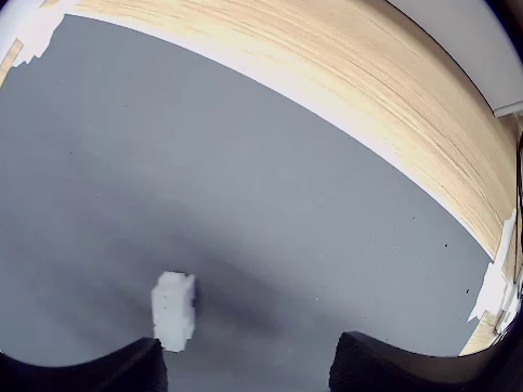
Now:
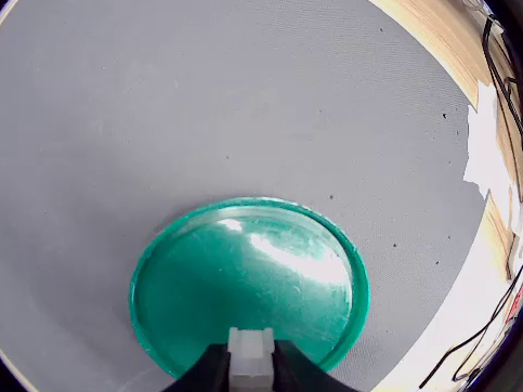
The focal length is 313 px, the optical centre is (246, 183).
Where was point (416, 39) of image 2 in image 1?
[469, 231]
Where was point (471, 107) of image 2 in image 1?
[490, 263]
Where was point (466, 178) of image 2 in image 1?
[469, 318]
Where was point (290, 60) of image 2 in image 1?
[374, 313]
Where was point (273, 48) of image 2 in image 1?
[364, 307]
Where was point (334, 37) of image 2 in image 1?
[409, 277]
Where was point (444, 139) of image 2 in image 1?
[461, 308]
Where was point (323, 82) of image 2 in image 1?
[393, 321]
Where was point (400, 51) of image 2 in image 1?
[453, 258]
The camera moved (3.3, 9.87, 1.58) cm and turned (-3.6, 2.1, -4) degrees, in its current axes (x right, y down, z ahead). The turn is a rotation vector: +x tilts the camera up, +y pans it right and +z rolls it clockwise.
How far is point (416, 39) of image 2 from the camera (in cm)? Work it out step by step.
Same point in image 1: (469, 231)
Lens distortion: too large to triangulate
Depth by eye ~ 10.6 cm
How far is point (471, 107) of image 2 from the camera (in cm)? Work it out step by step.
Same point in image 1: (490, 263)
Lens distortion: too large to triangulate
Depth by eye ~ 10.9 cm
